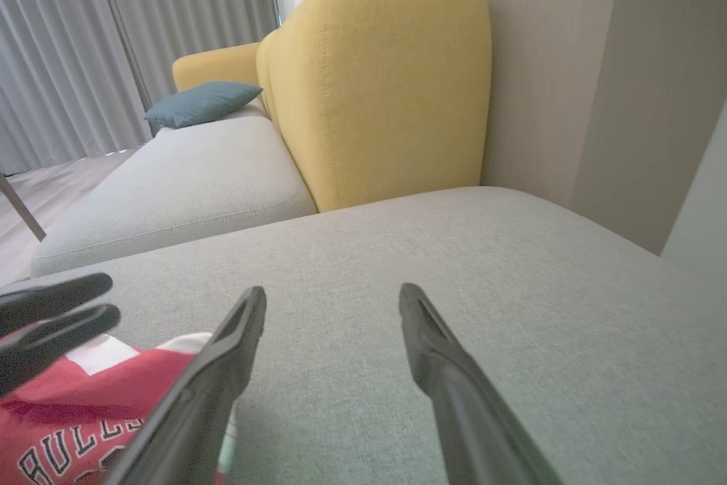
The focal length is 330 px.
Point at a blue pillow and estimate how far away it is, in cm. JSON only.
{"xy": [200, 105], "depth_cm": 153.1}
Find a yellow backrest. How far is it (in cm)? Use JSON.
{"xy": [373, 66], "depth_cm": 48.5}
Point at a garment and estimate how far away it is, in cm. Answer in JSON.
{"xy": [50, 436], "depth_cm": 16.3}
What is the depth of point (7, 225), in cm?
190.8
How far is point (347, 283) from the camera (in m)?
0.307
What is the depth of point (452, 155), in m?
0.583
